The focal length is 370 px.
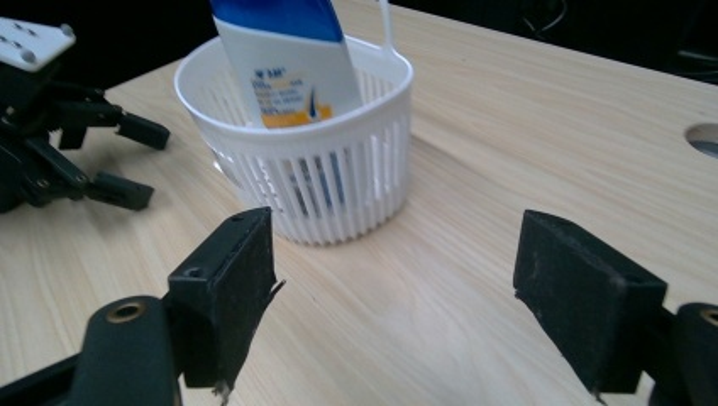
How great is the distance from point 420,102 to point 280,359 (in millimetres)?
269

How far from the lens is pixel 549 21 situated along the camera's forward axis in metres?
1.425

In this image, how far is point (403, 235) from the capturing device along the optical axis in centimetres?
25.6

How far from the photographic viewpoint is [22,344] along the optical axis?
0.752 feet

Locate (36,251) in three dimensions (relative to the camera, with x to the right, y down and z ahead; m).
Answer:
(-0.250, 0.038, 0.284)

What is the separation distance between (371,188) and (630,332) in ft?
0.564

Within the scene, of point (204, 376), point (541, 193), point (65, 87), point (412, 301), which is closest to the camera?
point (204, 376)

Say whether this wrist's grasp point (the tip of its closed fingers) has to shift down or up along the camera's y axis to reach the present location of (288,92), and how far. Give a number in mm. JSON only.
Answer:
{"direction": "up", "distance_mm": 59}

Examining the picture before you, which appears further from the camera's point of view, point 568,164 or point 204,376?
point 568,164

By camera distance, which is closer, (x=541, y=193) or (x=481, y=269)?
(x=481, y=269)

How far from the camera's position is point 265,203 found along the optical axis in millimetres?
232

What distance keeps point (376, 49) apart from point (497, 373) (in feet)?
0.680

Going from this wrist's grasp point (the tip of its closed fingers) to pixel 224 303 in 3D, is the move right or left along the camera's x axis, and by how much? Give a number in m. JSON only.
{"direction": "left", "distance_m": 0.034}

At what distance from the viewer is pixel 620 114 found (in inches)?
12.58

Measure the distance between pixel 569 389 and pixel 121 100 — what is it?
514 millimetres

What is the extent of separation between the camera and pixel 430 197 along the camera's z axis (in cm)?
27.8

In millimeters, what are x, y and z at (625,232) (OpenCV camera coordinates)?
(174, 19, 237)

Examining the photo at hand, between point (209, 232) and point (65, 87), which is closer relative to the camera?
point (209, 232)

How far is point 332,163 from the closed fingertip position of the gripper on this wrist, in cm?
9.9

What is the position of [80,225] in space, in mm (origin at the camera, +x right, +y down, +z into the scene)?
(-226, 19, 297)

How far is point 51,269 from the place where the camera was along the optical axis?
0.882 ft

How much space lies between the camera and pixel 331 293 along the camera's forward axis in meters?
0.231

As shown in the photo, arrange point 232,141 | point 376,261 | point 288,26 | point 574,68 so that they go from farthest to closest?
1. point 574,68
2. point 376,261
3. point 232,141
4. point 288,26

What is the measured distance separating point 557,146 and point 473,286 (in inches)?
6.15

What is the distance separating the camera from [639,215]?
0.804ft

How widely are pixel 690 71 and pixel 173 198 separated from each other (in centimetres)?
192.6

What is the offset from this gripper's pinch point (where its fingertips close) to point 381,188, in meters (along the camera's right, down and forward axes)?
(0.006, -0.016, 0.121)
